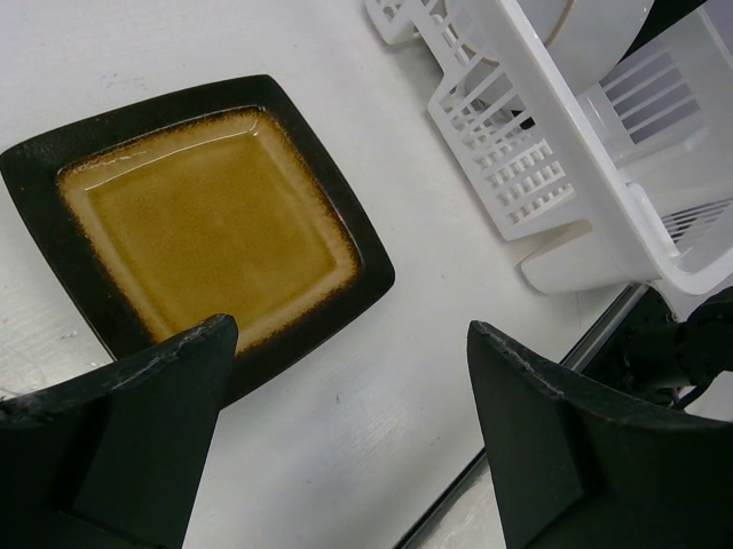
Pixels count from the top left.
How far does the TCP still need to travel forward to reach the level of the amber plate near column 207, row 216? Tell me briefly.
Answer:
148 mm or so.
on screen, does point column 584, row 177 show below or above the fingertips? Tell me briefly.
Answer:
Point column 584, row 177 appears above the fingertips in the 2D image.
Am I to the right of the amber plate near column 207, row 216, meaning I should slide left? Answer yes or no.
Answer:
yes
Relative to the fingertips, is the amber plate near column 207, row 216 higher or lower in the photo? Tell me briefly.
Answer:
The amber plate near column 207, row 216 is higher in the photo.
